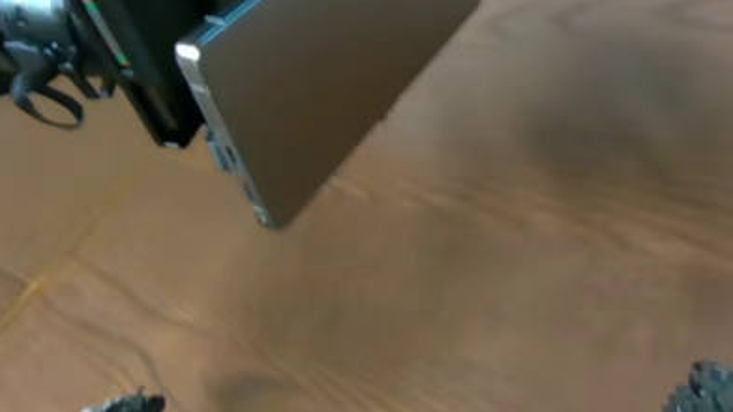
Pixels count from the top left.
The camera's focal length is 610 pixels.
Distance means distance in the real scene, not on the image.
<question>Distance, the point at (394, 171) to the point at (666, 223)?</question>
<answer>27 cm.</answer>
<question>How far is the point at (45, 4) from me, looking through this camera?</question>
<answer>23 cm.</answer>
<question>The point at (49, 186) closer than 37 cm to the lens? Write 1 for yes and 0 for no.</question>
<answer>0</answer>
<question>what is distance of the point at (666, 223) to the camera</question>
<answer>40 cm.</answer>
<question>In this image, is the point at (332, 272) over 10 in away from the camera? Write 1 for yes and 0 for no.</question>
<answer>1</answer>
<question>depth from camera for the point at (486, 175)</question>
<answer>53 cm.</answer>
